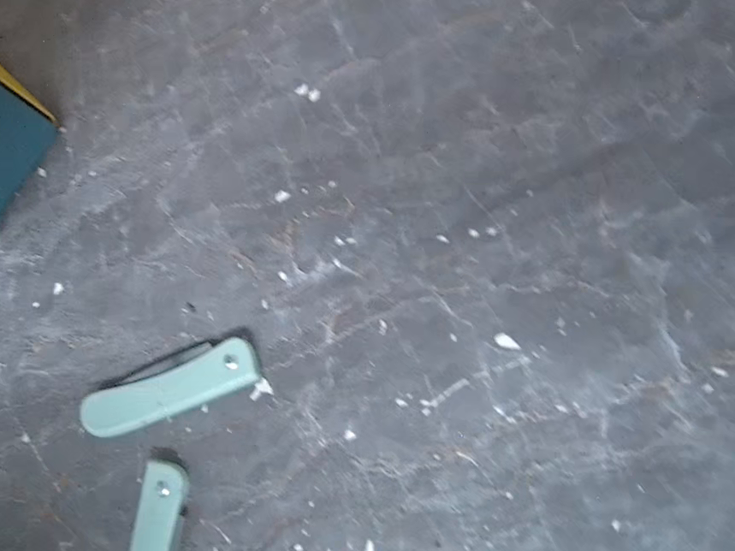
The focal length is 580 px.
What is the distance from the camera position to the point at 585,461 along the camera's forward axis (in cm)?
24.4

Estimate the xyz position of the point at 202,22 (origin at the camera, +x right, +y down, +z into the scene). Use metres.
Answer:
(-0.094, -0.133, 0.312)

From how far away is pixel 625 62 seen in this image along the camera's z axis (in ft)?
0.889

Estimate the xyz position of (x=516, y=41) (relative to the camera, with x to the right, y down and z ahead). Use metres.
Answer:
(0.065, -0.101, 0.281)

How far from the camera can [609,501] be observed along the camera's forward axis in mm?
240

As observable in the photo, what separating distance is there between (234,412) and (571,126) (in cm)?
19.4

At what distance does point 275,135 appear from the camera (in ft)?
0.958

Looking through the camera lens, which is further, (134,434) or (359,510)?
(134,434)

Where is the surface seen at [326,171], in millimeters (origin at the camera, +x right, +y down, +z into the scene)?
(-22, -48, 284)

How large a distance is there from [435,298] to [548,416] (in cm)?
6.3

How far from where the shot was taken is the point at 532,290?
0.850ft

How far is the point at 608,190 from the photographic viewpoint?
0.262 metres

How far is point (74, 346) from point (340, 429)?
0.491ft

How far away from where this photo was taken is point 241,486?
262 mm

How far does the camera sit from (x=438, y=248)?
26.8 cm

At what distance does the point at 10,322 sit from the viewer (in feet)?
0.976

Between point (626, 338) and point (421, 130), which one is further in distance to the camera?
point (421, 130)

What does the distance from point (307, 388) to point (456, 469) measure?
0.234 feet

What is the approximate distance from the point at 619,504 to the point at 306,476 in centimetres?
12.4

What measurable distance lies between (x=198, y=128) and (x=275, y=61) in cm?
5.3

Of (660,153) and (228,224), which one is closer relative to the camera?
(660,153)
